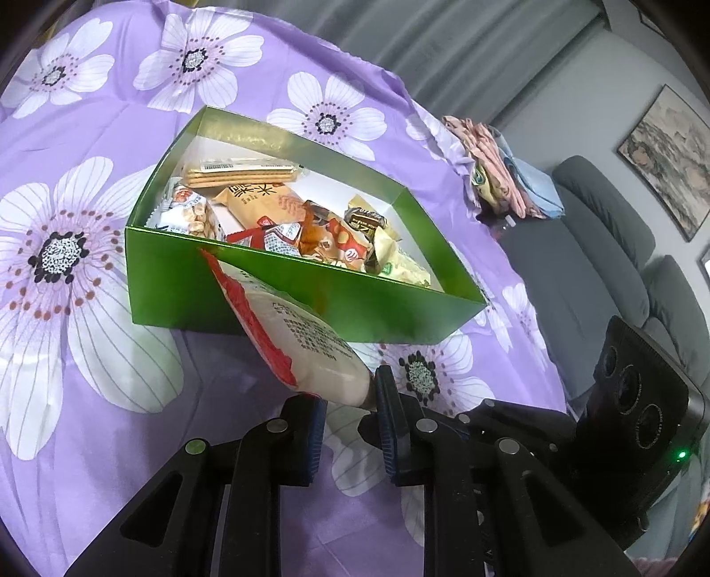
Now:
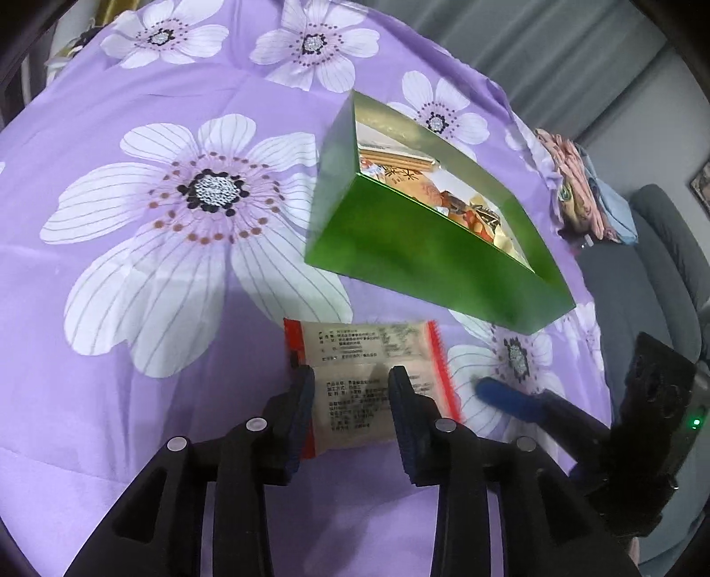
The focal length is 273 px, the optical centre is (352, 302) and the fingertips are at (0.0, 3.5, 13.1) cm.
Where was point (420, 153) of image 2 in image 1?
[283, 162]
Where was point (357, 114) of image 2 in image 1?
[212, 132]
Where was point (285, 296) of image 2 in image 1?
[112, 362]
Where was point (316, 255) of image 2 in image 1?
[140, 313]
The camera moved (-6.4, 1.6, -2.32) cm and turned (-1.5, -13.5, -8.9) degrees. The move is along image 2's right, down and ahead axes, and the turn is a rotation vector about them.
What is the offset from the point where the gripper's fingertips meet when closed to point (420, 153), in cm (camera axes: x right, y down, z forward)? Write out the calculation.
Same point in image 1: (283, 162)
Lens distortion: too large to triangulate
Depth ≈ 25.7 cm
Right of the camera ≈ 7.4 cm
Down from the camera ≈ -16.1 cm
From the fingertips = (right, down, depth) - fingertips = (7.4, -16.1, 25.7) - (0.0, 3.5, 13.1) = (7.4, -19.6, 12.6) cm
Between the fingers? no
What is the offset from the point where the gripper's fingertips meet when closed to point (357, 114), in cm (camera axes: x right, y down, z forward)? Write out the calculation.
Same point in image 1: (212, 132)
Lens distortion: too large to triangulate
Depth ≈ 24.6 cm
Right of the camera ≈ 0.5 cm
Down from the camera ≈ -20.5 cm
From the fingertips = (right, down, depth) - fingertips = (0.5, -20.5, 24.6) - (0.0, 3.5, 13.1) = (0.5, -24.0, 11.5) cm
Between the fingers? no
